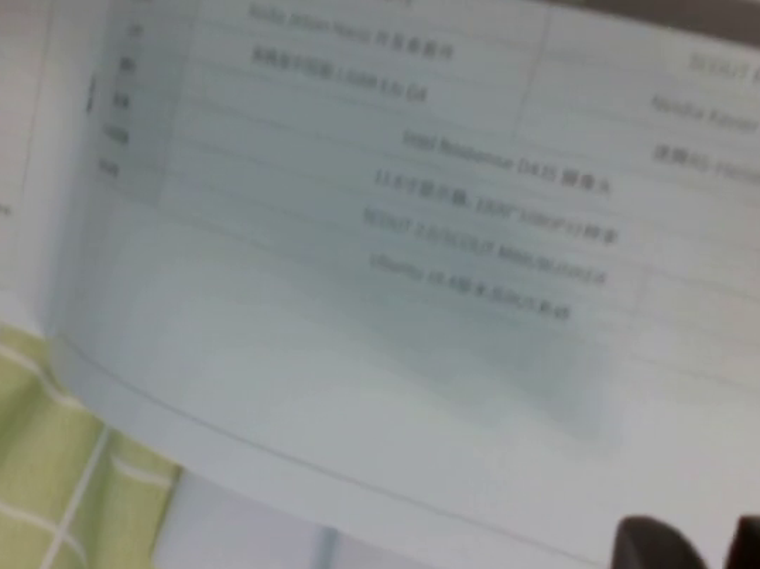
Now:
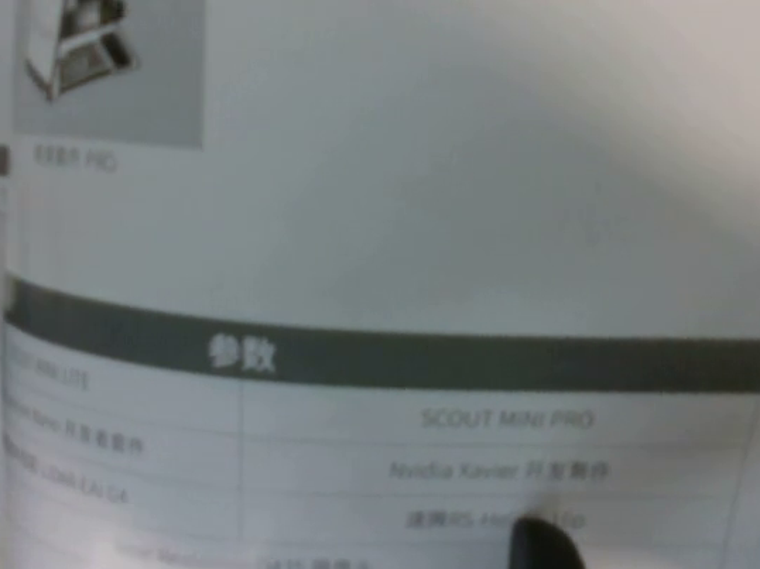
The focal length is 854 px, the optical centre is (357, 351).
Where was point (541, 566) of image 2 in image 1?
on the gripper
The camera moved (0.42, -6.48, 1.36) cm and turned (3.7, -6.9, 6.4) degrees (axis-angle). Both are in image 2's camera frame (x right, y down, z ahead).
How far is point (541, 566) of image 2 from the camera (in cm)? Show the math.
Match in image 1: it moves with the camera, so can't triangulate
Depth by eye ~ 10.0 cm
